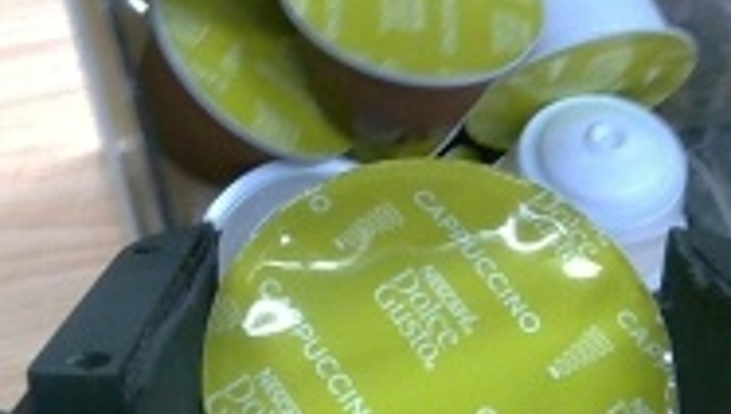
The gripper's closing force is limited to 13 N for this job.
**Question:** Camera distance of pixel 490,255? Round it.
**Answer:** 0.09 m

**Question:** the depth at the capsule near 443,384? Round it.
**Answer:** 0.08 m

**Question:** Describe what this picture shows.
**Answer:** A close-up of coffee capsules with shiny green lids in a clear container, with one large in the foreground between two black gripper jaws.

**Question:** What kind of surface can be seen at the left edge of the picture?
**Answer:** A light wood-grain surface

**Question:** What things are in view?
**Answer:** Several coffee capsules, a clear container, black gripper jaws and part of a wooden surface.

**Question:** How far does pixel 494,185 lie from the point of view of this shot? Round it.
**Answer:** 0.09 m

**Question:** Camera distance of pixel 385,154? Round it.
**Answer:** 0.18 m

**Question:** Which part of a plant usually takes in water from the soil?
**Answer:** The roots

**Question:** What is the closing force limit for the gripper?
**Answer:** 13 N

